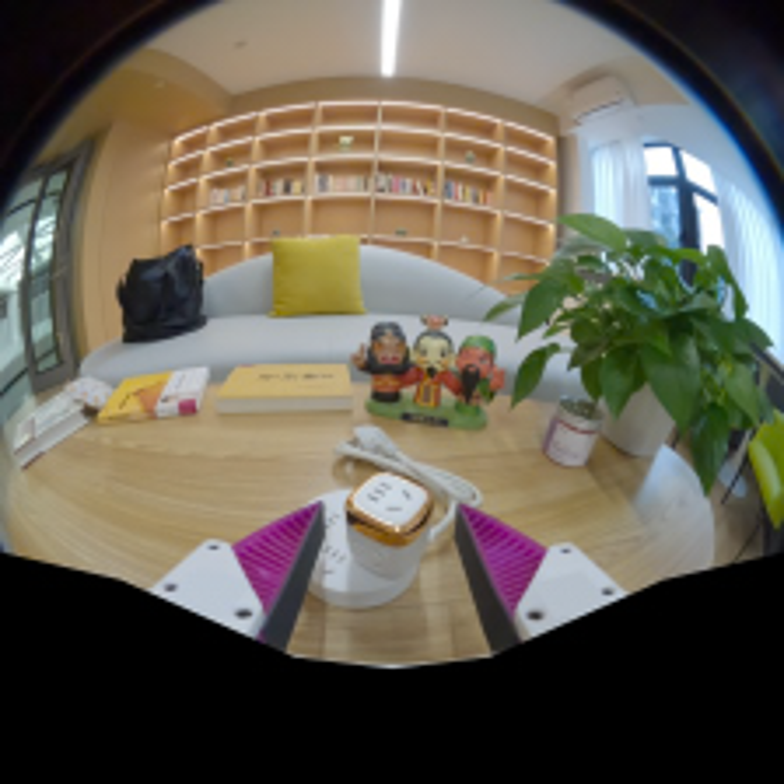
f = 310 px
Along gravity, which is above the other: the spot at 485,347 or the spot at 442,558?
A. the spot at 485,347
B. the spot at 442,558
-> A
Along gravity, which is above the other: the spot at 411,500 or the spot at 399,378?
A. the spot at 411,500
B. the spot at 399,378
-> A
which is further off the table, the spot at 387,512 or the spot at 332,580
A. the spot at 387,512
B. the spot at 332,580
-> A
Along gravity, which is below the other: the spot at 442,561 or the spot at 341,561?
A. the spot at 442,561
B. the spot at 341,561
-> A
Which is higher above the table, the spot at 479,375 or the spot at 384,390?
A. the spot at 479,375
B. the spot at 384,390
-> A
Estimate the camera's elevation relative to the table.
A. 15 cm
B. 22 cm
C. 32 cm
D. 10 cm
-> B
